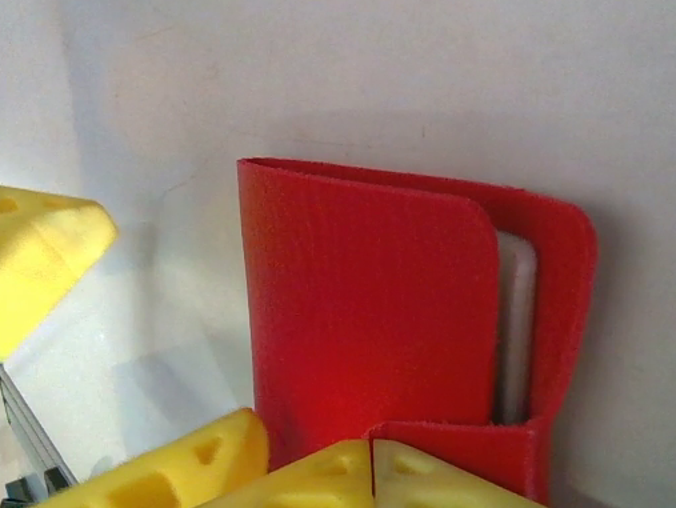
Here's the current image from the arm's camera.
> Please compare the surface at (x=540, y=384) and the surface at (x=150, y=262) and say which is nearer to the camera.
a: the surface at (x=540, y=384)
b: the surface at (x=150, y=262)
a
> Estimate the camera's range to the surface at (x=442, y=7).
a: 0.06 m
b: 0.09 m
b
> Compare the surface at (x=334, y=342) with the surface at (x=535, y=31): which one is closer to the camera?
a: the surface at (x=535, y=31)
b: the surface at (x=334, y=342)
a
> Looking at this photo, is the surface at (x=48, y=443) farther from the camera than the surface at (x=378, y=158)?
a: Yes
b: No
a
